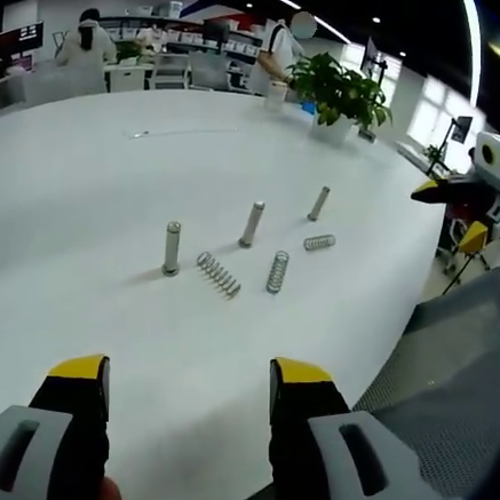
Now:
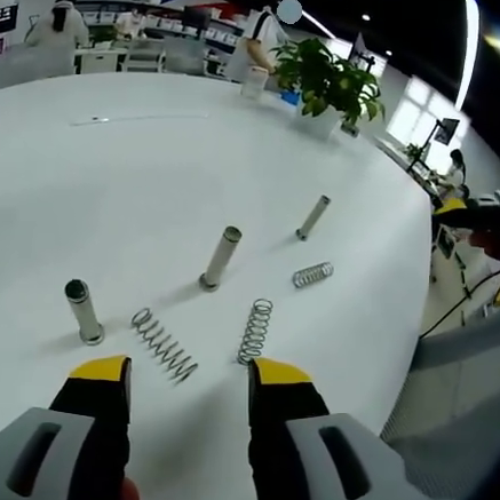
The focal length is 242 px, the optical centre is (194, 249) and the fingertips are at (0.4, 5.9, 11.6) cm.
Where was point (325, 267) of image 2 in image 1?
[329, 238]
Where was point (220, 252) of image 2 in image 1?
[252, 218]
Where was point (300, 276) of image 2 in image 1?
[309, 242]
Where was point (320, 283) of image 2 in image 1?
[325, 249]
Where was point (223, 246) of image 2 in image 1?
[254, 214]
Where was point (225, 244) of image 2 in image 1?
[254, 214]
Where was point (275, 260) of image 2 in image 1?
[290, 232]
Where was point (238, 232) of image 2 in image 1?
[262, 204]
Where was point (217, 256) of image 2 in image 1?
[250, 221]
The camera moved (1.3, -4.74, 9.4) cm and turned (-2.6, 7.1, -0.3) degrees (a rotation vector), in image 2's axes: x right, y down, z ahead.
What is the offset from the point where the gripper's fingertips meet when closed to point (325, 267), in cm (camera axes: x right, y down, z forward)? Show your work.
In image 1: (329, 238)
Lens distortion: too large to triangulate
Depth ~ 22.5 cm
Right of the camera ~ 13.7 cm
Down from the camera ~ 1.8 cm
Offset = (right, down, depth) - fingertips = (13.7, 1.8, 22.5) - (0.4, 5.9, 11.6) = (13.3, -4.1, 10.9) cm
Is that point where the fingertips would close? no
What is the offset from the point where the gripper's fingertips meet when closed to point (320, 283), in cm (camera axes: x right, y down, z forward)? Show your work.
In image 1: (325, 249)
Lens distortion: too large to triangulate
Depth ~ 22.2 cm
Right of the camera ~ 13.0 cm
Down from the camera ~ 3.4 cm
Offset = (right, down, depth) - fingertips = (13.0, 3.4, 22.2) - (0.4, 5.9, 11.6) = (12.6, -2.5, 10.6) cm
Is that point where the fingertips would close? no
